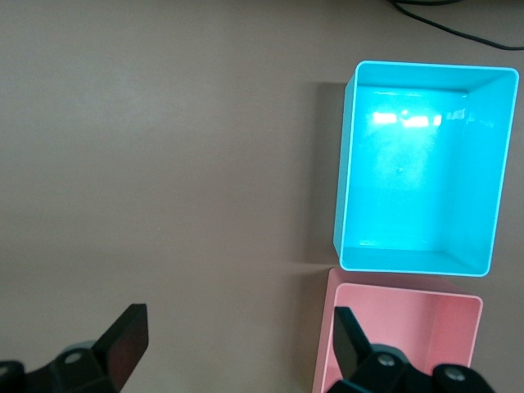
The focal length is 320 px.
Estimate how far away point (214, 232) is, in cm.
60.2
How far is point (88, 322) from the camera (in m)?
0.632
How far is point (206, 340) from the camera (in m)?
0.631
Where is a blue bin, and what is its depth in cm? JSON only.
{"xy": [426, 128], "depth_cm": 57.1}
